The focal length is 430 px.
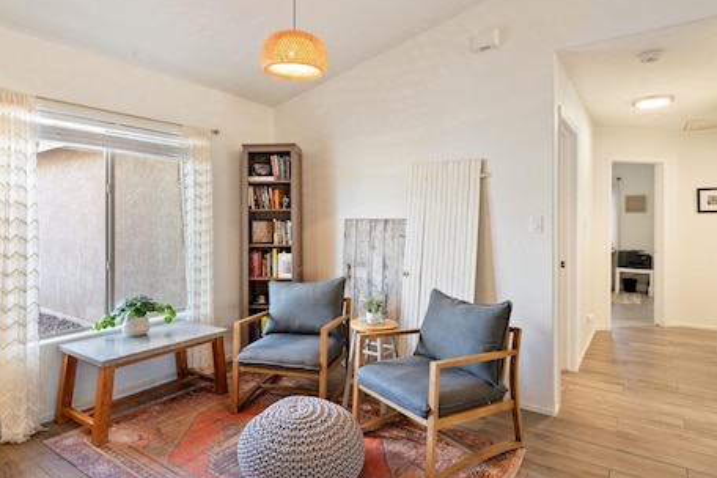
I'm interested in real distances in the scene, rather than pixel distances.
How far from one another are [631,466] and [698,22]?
2.53 m

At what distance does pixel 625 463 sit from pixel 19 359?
140 inches

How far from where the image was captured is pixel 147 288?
3487 millimetres

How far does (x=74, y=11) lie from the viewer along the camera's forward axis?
2.49 m

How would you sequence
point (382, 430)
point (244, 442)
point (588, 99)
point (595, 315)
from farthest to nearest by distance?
point (595, 315), point (588, 99), point (382, 430), point (244, 442)

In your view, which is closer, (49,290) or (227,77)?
(49,290)

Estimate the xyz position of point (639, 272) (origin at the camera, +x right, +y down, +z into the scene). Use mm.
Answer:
(4814, 565, 7659)

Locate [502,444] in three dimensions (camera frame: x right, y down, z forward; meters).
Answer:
(0.82, 1.17, 2.54)

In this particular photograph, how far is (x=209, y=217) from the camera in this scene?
3.68 m

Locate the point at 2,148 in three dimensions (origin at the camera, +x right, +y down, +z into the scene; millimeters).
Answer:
(-2136, -544, 2458)

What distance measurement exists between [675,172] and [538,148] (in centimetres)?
354

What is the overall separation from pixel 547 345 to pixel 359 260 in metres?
1.64

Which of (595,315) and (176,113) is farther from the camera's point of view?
(595,315)

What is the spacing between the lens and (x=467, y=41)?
328 centimetres

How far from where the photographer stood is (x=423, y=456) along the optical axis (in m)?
2.45

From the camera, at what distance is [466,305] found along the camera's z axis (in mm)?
2686

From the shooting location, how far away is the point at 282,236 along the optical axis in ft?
13.2

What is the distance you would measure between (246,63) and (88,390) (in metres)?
2.75

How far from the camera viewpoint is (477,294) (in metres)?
3.33

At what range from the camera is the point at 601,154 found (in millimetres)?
5342

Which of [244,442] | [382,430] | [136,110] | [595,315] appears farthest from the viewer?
[595,315]

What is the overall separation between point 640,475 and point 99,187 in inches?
153
